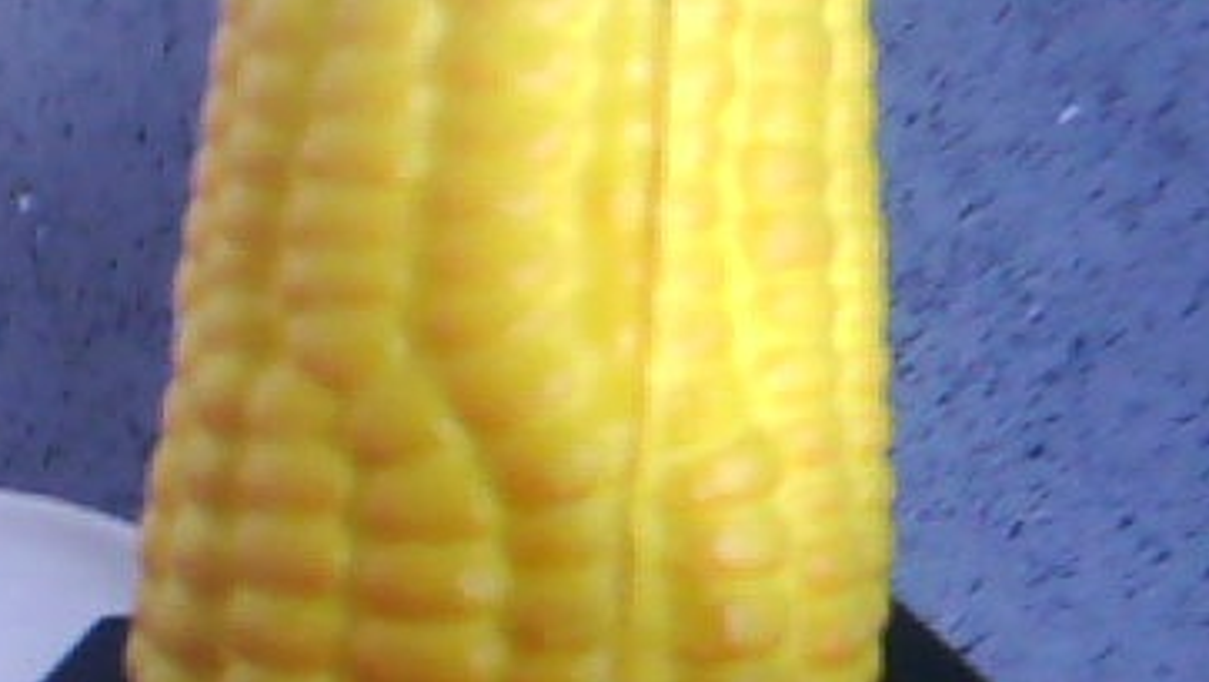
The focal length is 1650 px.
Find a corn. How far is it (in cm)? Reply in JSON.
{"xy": [512, 596], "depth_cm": 8.5}
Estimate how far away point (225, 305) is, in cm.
9.2
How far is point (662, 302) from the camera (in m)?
0.088
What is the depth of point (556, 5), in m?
0.087
